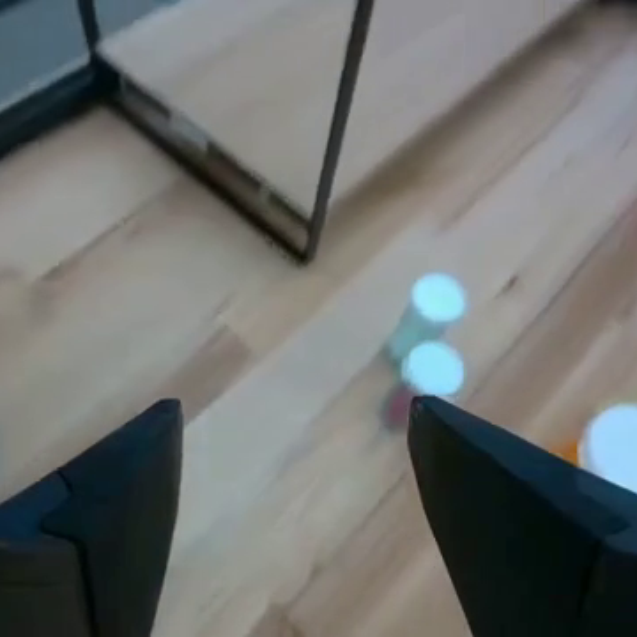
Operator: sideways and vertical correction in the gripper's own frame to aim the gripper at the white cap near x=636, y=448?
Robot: 16.0 cm to the right, 7.9 cm down
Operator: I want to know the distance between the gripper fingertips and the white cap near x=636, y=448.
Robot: 21.4 cm
